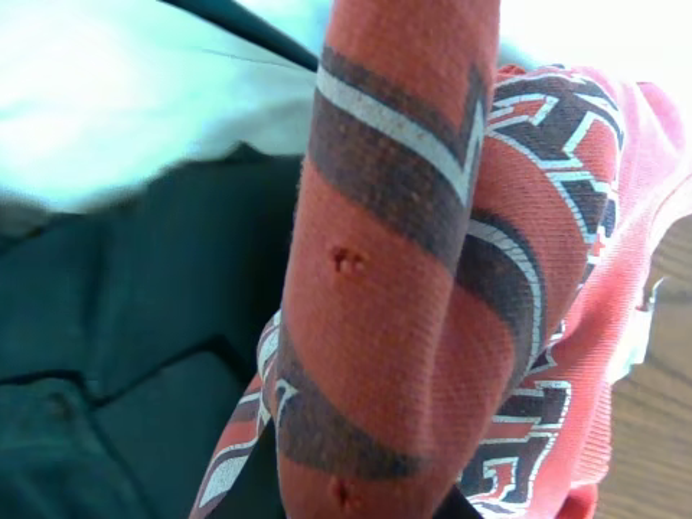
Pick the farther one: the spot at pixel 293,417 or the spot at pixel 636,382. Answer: The farther one is the spot at pixel 636,382.
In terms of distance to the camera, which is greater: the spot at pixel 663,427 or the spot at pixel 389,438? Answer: Probably the spot at pixel 663,427.
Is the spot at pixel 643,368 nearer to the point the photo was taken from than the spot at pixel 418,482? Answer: No.
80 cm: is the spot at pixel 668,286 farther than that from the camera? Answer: No.
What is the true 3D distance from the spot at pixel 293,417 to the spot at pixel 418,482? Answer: Around 2 cm, point to point.
